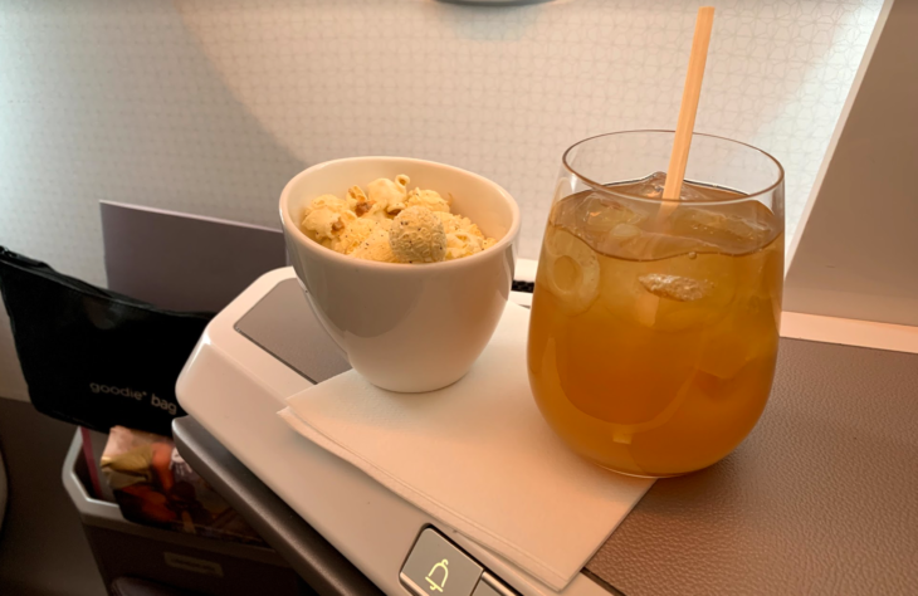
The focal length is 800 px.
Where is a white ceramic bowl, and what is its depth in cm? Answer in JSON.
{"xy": [406, 296], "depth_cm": 27.4}
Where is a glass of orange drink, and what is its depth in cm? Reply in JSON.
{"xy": [659, 302], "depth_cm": 23.9}
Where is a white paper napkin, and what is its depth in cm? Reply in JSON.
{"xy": [477, 457], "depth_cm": 28.6}
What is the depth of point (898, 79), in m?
0.35
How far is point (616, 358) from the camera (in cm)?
25.0
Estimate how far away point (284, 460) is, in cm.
31.1
